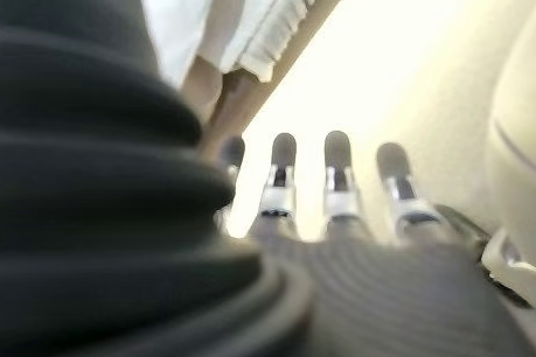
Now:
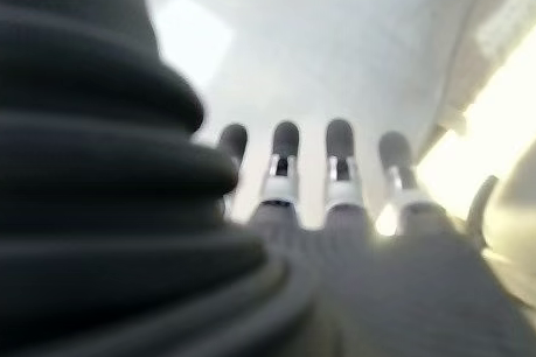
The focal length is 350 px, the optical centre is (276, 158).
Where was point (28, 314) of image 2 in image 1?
on the gripper
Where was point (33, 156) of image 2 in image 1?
on the gripper
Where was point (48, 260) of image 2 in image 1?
on the gripper
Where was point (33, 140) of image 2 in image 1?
on the gripper
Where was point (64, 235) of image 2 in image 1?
on the gripper
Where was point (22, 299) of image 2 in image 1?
on the gripper
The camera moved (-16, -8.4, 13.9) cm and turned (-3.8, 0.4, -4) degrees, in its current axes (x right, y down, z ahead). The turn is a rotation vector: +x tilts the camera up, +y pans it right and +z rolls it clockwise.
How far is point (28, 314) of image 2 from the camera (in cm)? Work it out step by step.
In image 1: it moves with the camera, so can't triangulate
Depth ≈ 4.1 cm
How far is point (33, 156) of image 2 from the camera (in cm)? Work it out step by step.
In image 1: it moves with the camera, so can't triangulate
Depth ≈ 4.6 cm
